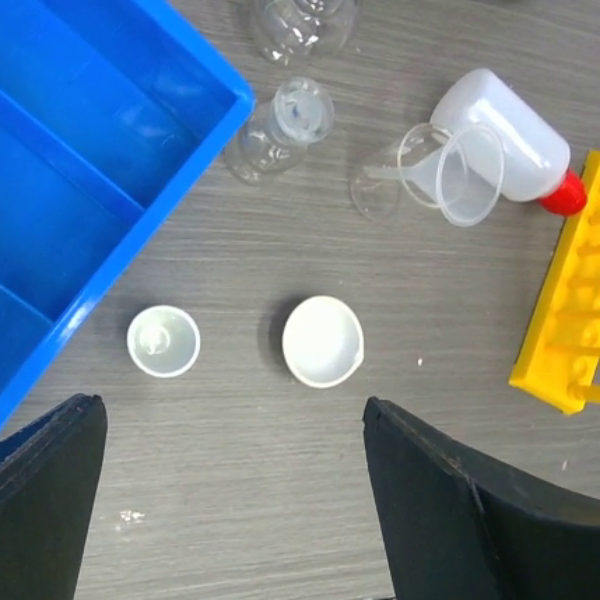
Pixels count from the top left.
If the goal is alignment with the white squeeze bottle, is the correct sideways move for the gripper right or left?
Answer:
right
Would the fingertips overshoot the level of the white squeeze bottle were the gripper moved 700 millimeters forward along its axis? (Y/N)
Answer:
Y
